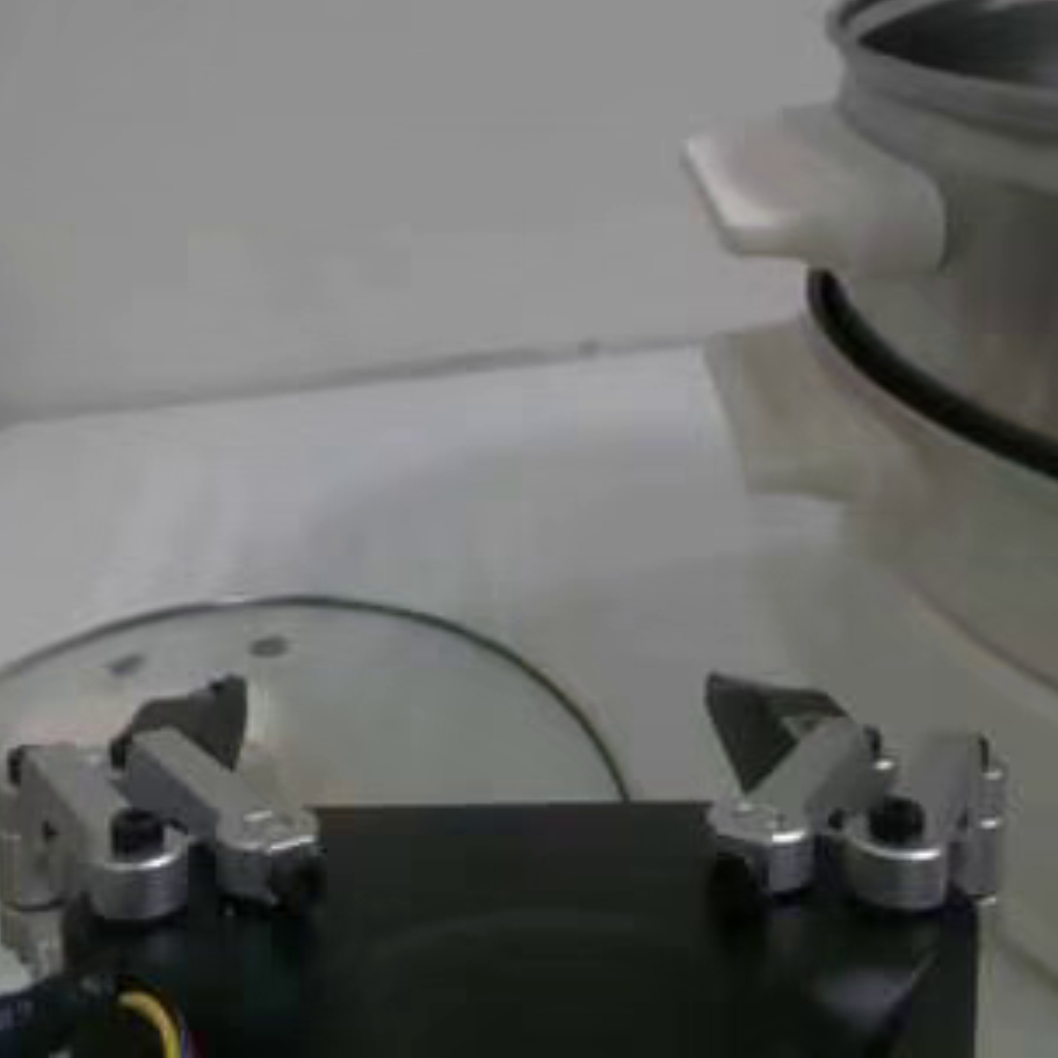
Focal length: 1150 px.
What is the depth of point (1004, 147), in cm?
21.7
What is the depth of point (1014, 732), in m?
0.263
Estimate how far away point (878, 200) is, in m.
0.244
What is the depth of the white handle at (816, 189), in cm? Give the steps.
True size ≈ 5.1 cm
Edge pixels: (701, 189), (934, 189)
Size in pixels = 934 - 701 = 233 px
Depth = focal length · true size / size in pixels = 1150 · 5.1 / 233 = 25.2 cm
